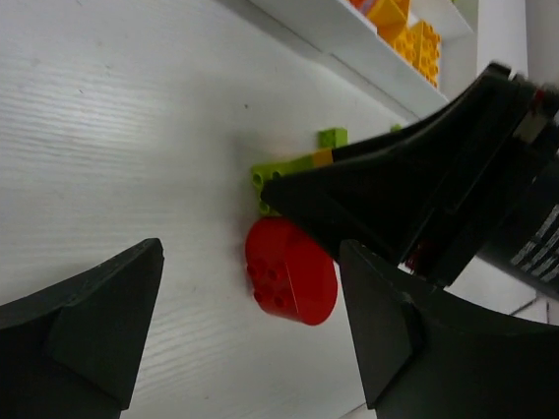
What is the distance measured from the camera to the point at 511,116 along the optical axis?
4.95 inches

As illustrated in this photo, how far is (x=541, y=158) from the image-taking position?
0.432ft

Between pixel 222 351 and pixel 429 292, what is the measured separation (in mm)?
149

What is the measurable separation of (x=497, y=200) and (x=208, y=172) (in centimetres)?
13.6

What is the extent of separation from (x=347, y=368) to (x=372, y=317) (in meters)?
0.20

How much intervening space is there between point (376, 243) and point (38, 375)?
5.40 inches

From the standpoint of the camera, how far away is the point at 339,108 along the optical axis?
0.945 feet

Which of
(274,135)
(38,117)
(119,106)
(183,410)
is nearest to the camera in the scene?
(38,117)

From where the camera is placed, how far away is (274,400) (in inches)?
9.36

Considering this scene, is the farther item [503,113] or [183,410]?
[183,410]

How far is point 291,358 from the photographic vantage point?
250 mm

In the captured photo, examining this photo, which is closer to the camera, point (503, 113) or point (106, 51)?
point (503, 113)

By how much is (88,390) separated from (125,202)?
10.2cm

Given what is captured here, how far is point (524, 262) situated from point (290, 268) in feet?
0.34

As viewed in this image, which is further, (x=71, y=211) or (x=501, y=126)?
(x=71, y=211)

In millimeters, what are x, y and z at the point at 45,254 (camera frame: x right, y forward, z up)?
(-94, 152, -18)

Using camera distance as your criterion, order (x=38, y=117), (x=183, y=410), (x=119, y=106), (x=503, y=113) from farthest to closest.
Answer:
(x=183, y=410) > (x=119, y=106) > (x=38, y=117) > (x=503, y=113)

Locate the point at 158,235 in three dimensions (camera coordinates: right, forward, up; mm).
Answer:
(-59, 187, -13)

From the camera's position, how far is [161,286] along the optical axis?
0.19m

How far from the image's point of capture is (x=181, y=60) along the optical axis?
0.20m

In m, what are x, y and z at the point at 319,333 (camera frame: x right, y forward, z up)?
(0.028, 0.269, -0.086)

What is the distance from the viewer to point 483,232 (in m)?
0.15

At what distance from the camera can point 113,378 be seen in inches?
4.06
